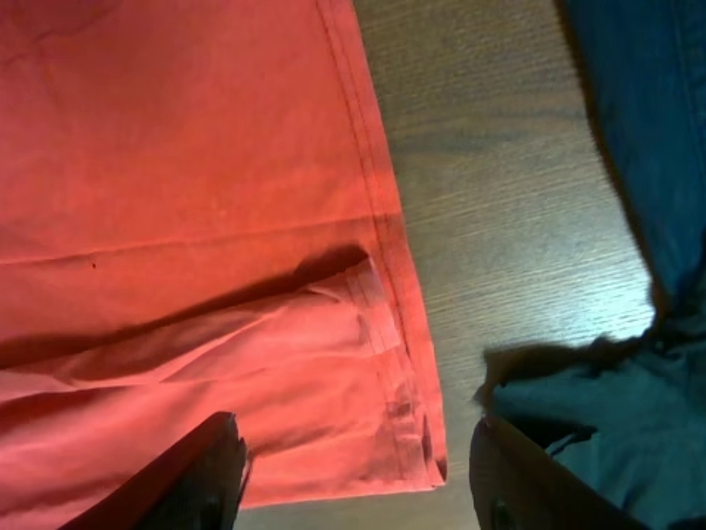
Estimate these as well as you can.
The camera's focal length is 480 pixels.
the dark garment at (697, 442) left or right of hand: right
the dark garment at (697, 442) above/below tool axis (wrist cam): down by 13 cm
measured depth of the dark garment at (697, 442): 26 cm
